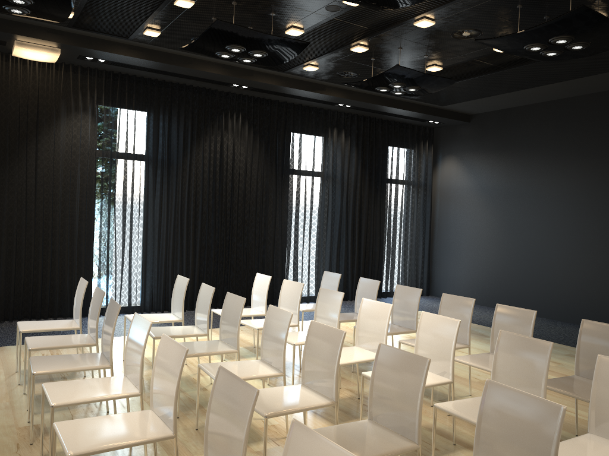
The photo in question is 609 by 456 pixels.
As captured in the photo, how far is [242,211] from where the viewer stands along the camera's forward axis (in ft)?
28.0

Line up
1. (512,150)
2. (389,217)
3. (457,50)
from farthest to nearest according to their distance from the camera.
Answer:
1. (389,217)
2. (512,150)
3. (457,50)

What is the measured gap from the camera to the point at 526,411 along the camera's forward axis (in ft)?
6.83

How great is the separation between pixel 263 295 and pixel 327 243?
382cm

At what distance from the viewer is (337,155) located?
9.60 meters

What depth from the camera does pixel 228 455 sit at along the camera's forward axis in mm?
2096

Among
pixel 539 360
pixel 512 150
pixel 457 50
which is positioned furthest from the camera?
pixel 512 150

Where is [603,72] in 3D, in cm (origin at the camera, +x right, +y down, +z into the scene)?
(406, -212, 715)

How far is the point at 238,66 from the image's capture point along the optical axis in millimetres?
7611

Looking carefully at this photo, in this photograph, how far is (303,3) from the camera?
17.3 ft

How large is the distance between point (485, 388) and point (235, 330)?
2.38 metres

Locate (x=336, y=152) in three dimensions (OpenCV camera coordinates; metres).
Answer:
(0.58, -1.37, 9.52)

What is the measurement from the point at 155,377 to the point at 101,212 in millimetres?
5044

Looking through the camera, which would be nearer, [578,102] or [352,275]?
[578,102]

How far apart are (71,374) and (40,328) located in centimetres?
56

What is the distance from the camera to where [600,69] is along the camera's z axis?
706 centimetres

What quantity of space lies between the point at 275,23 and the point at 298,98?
300 centimetres

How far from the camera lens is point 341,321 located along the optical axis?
552 centimetres

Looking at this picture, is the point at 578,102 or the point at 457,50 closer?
the point at 457,50

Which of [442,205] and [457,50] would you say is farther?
[442,205]

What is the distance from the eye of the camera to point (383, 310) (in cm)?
425

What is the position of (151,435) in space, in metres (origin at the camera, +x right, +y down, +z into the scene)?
(-0.73, 0.99, 2.51)

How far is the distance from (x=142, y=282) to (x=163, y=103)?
8.71ft
